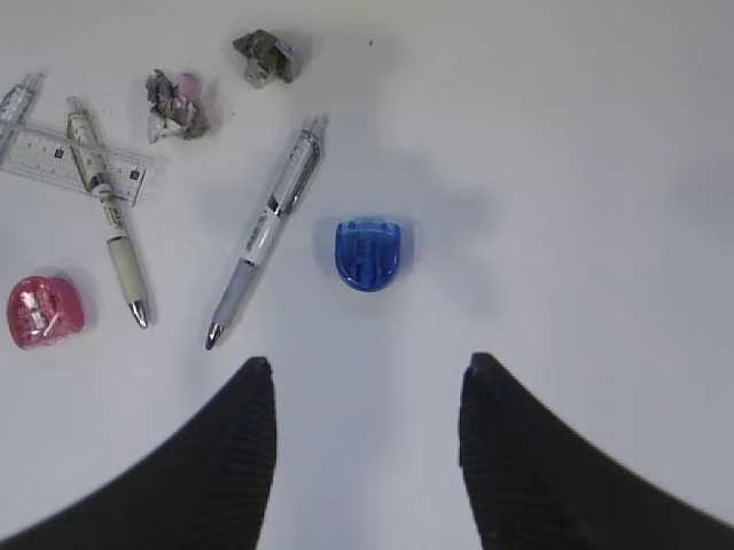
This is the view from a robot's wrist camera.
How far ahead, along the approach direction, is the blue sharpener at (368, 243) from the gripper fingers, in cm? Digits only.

18.8

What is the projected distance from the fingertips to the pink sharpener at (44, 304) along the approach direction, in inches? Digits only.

7.5

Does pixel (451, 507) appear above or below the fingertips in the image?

Below

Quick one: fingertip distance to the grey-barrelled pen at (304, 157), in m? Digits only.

0.227

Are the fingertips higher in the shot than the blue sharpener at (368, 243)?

No

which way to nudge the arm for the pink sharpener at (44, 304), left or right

left

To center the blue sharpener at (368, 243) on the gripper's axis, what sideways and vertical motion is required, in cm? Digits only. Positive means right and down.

[0.6, 5.1]

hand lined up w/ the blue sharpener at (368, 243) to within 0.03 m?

No

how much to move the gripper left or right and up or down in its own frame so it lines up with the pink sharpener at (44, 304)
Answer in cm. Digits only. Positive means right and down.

[-18.0, 8.8]

